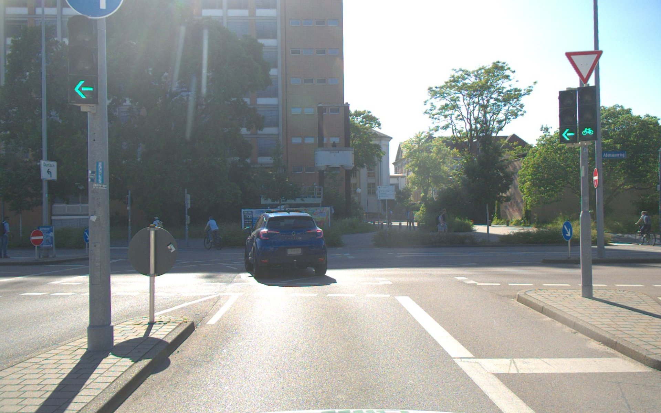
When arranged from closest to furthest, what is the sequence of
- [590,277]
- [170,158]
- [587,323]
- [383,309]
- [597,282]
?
[587,323], [383,309], [597,282], [590,277], [170,158]

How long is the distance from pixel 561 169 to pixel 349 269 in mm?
26773

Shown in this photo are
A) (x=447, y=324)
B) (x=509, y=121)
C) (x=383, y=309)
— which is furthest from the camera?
(x=509, y=121)

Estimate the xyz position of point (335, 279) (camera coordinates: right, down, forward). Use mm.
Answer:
(0, 1661, 12619)

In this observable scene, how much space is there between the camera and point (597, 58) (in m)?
8.69

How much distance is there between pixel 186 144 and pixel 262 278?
39966 millimetres

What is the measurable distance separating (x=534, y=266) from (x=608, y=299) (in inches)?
290

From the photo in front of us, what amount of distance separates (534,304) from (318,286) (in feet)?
14.7

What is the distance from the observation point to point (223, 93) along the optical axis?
173 feet

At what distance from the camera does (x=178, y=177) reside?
42.4 meters

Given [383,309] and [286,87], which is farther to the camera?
[286,87]

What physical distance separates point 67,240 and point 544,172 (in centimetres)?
3208

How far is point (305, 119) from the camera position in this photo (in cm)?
7145

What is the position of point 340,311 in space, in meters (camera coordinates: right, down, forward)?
(0.07, 1.57, 8.44)

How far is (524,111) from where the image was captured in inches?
2601

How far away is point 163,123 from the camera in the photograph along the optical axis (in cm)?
4159

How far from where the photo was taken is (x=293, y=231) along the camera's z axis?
13.0 meters

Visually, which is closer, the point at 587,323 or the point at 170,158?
the point at 587,323

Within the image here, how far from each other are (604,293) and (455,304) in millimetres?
2384

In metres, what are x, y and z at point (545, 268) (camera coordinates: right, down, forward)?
(5.56, 1.66, 14.78)

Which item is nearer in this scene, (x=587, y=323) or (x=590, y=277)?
(x=587, y=323)

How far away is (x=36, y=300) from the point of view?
1027 centimetres

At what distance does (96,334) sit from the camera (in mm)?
6297
